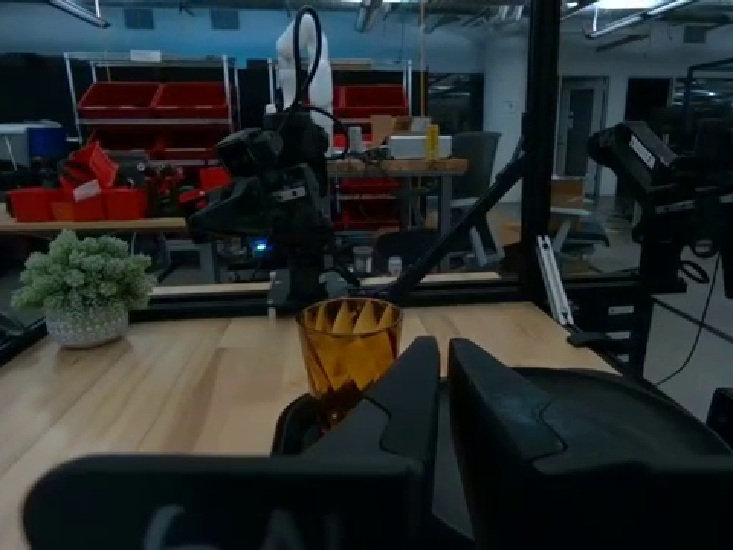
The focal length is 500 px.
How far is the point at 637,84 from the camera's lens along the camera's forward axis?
468.9 cm

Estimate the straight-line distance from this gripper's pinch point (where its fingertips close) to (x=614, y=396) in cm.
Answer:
39.7

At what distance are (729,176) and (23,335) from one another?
0.961 m

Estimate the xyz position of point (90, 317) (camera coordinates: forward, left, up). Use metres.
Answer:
(0.633, 0.338, -0.052)

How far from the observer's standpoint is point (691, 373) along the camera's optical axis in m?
2.158

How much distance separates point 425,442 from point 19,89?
4.788 m

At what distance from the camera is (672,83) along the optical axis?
15.375 ft

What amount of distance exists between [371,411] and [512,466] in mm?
21

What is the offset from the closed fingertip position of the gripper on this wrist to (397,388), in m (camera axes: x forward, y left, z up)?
(-0.030, 0.014, 0.002)

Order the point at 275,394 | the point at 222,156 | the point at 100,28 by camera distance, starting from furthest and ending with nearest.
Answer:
the point at 100,28
the point at 222,156
the point at 275,394

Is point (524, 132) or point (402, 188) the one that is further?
point (402, 188)

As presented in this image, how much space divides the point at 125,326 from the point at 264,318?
182 millimetres

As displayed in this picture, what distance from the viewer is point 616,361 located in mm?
567

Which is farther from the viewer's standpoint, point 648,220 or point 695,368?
point 695,368

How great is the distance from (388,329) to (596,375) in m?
0.226

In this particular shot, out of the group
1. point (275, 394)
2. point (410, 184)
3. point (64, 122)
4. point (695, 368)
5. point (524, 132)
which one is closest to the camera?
point (275, 394)

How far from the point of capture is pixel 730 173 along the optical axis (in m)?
0.641

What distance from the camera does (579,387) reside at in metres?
0.457

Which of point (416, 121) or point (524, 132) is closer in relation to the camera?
point (524, 132)

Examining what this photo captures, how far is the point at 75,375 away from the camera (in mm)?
585

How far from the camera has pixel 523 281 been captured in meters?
0.784

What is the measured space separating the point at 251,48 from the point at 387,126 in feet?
9.365

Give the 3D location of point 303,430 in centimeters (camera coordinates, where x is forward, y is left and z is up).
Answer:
(43.3, 5.4, -13.5)

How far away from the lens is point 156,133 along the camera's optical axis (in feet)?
11.991

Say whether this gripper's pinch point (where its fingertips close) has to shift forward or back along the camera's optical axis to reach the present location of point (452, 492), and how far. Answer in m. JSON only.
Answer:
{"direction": "forward", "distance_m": 0.249}

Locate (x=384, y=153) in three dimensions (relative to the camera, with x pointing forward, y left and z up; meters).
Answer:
(2.240, -0.083, 0.548)

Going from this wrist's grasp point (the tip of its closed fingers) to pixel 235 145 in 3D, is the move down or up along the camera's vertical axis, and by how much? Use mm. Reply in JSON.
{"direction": "up", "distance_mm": 165}
